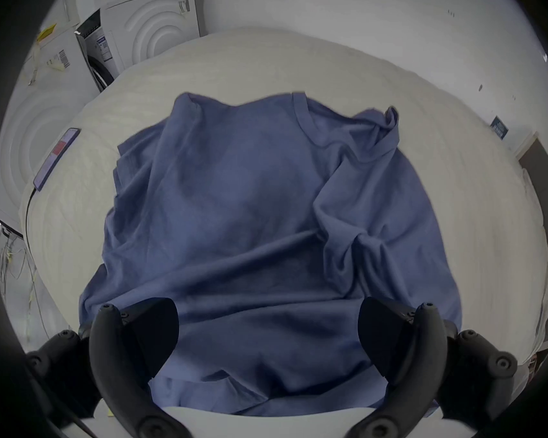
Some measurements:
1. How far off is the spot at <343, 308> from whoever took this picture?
~12.5 cm.
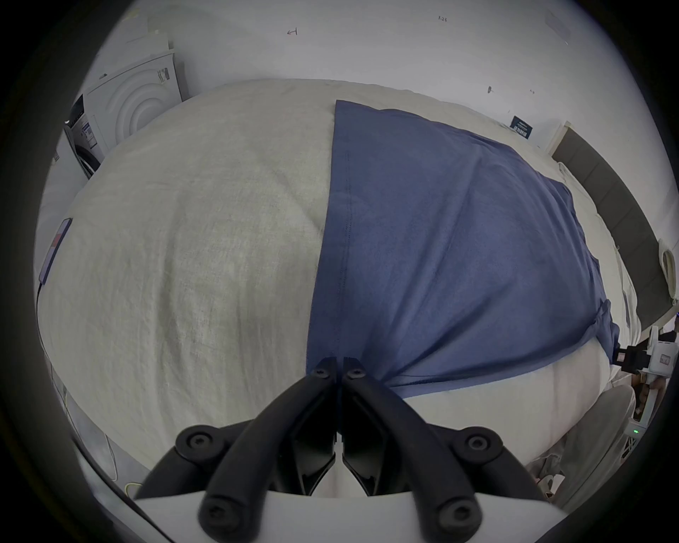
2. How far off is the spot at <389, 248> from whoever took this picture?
~15.6 cm.
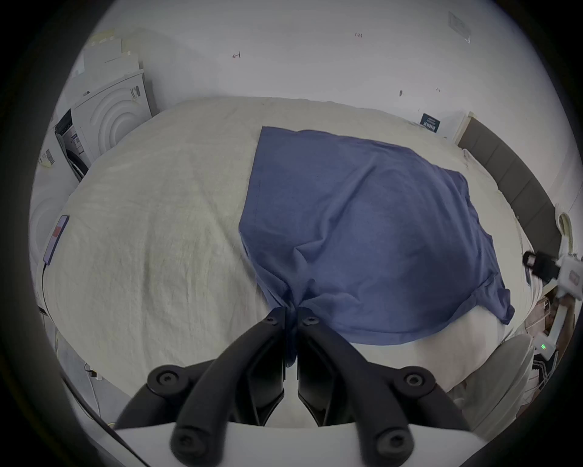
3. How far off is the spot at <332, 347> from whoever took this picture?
~6.4 cm.
